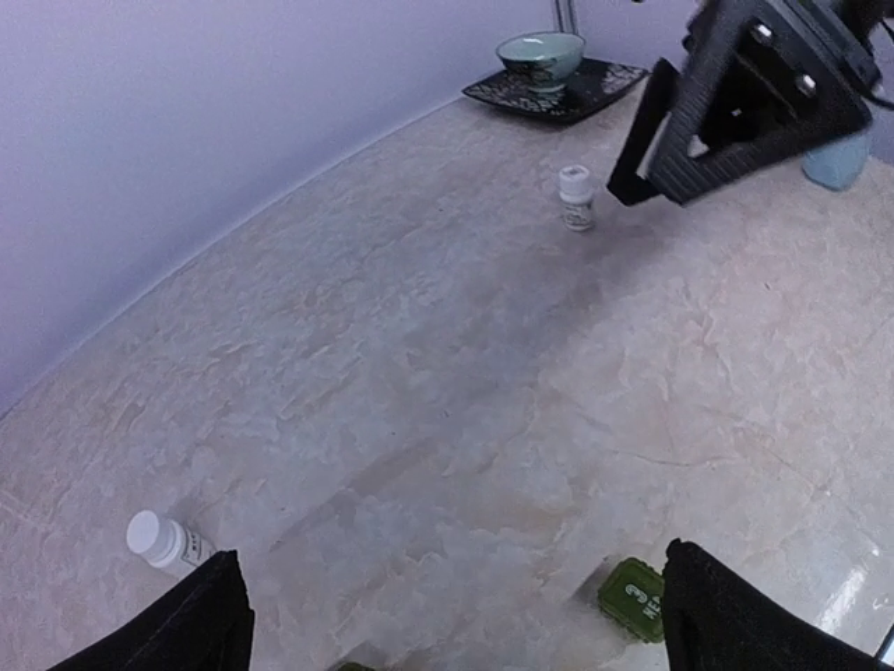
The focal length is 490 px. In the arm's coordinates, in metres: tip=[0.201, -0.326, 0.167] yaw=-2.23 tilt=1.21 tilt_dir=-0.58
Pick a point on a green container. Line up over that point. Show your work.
Green container: pixel (632, 593)
Spot straight below the gripper: (523, 652)
Gap right in the picture ≈ 0.055 m
Gap up in the picture ≈ 0.019 m
Picture right, in the arm's axes = (cos(yaw), sin(yaw)) = (cos(-2.23), sin(-2.23)) = (-0.612, -0.790)
Picture up, in the arm's axes = (-sin(yaw), cos(yaw)) = (0.790, -0.612)
Move = gap right × picture right + gap up × picture up = 0.055 × (-0.612, -0.790) + 0.019 × (0.790, -0.612) = (-0.019, -0.055) m
New position = tip + move = (0.201, -0.326) + (-0.019, -0.055) = (0.182, -0.381) m
Length of the move = √((-0.019)² + (-0.055)²) = 0.058 m
Lined up before the move (within 0.02 m)? 0.058 ≥ 0.02, so no
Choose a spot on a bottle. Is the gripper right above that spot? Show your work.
Bottle: pixel (172, 548)
Spot straight below the gripper: (523, 652)
Gap right in the picture ≈ -0.198 m
Gap up in the picture ≈ 0.049 m
Picture right, in the arm's axes = (cos(yaw), sin(yaw)) = (cos(-2.23), sin(-2.23)) = (-0.612, -0.790)
Picture up, in the arm's axes = (-sin(yaw), cos(yaw)) = (0.790, -0.612)
Move = gap right × picture right + gap up × picture up = -0.198 × (-0.612, -0.790) + 0.049 × (0.790, -0.612) = (0.160, 0.126) m
New position = tip + move = (0.201, -0.326) + (0.160, 0.126) = (0.361, -0.200) m
Length of the move = √(0.160² + 0.126²) = 0.204 m
Lined up (within 0.02 m)? 0.204 ≥ 0.02, so no
